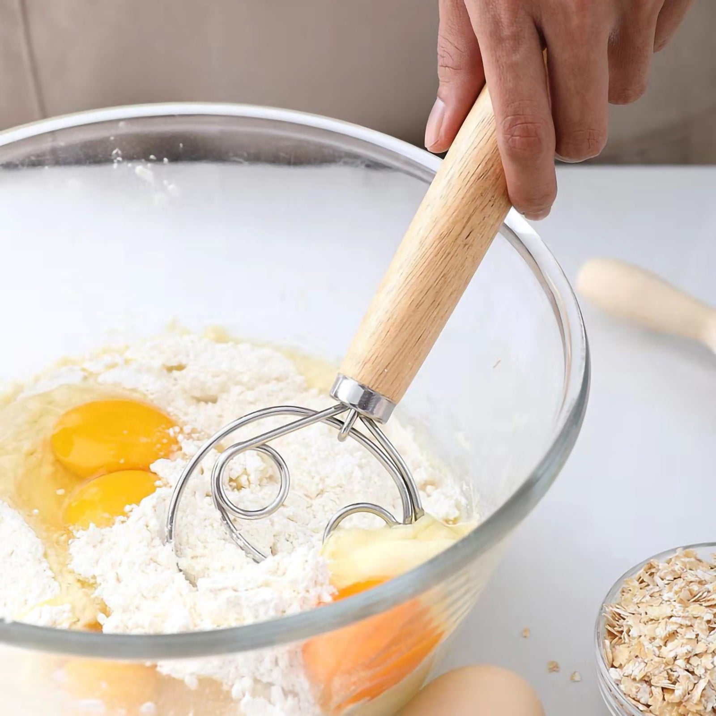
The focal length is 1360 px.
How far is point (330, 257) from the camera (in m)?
0.594
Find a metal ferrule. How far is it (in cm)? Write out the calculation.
Pixel: (361, 399)
Opposite edges: (334, 383), (390, 415)
Size in the image = √((390 - 334)² + (415 - 383)²) = 64 px
Physical size ≈ 2.1 cm
Depth = focal length × physical size / size in the image = 1360 × 2.1 / 64 = 44.6 cm
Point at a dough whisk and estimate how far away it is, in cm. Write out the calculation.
Pixel: (385, 332)
Opposite edges: (245, 551), (488, 96)
Size in the image = √((488 - 245)² + (551 - 96)²) = 516 px
Physical size ≈ 16.8 cm
Depth = focal length × physical size / size in the image = 1360 × 16.8 / 516 = 44.3 cm
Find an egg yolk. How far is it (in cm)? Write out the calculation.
Pixel: (112, 436)
Opposite edges: (50, 442), (173, 427)
Size in the image = √((173 - 50)² + (442 - 427)²) = 124 px
Physical size ≈ 5.0 cm
Depth = focal length × physical size / size in the image = 1360 × 5.0 / 124 = 54.8 cm
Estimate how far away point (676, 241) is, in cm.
70.7
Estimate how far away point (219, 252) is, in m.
0.605
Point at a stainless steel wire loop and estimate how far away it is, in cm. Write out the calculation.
Pixel: (283, 472)
Opposite edges: (174, 487), (402, 459)
Size in the image = √((402 - 174)² + (487 - 459)²) = 230 px
Physical size ≈ 8.2 cm
Depth = focal length × physical size / size in the image = 1360 × 8.2 / 230 = 48.5 cm
